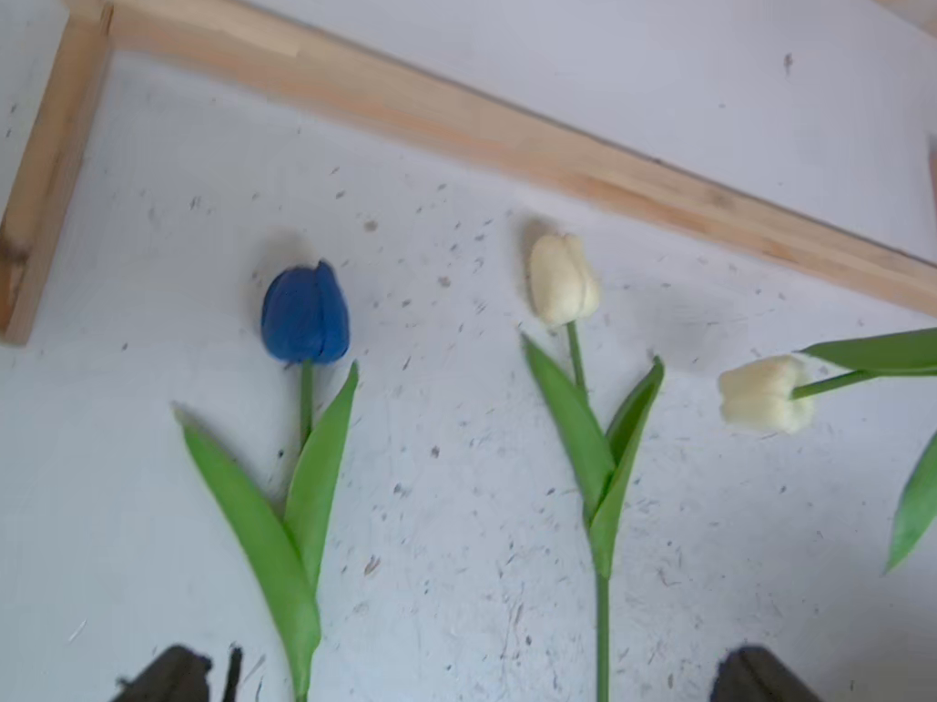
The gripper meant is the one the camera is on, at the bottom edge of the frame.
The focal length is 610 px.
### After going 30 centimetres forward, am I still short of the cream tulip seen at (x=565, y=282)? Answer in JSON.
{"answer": false}

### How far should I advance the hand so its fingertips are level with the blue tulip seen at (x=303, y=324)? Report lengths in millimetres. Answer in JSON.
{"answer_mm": 165}

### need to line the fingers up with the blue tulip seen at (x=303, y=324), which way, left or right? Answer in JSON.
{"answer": "left"}

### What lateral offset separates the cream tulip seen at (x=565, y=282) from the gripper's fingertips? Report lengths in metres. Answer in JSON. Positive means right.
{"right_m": 0.048}

